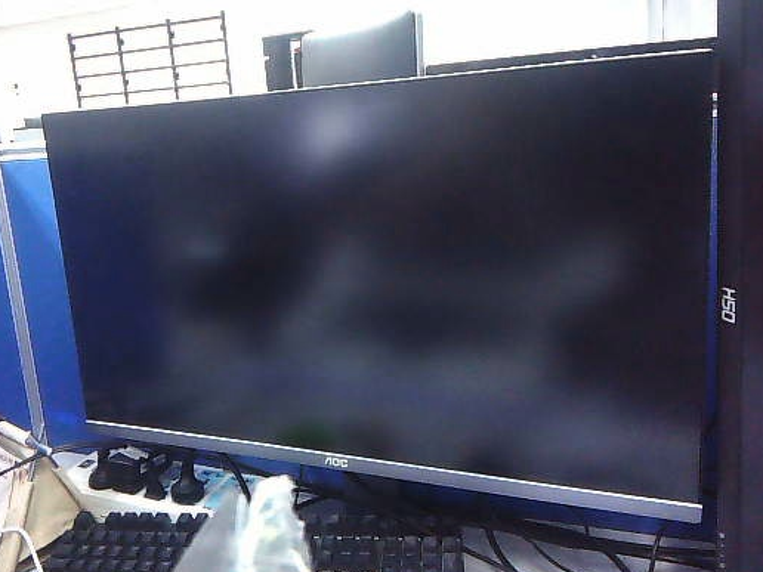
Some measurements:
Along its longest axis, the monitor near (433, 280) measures 24.2 inches.
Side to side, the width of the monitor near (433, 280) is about 14.3 inches.
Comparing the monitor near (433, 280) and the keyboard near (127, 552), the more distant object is the keyboard.
